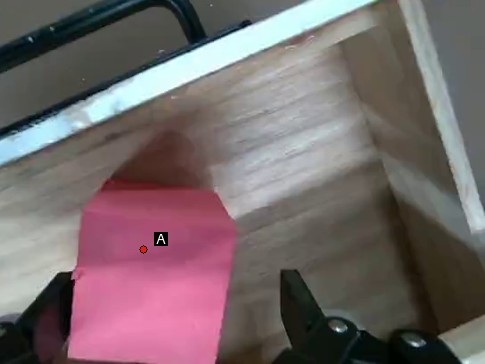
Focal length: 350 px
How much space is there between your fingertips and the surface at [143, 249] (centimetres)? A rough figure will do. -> About 3 cm
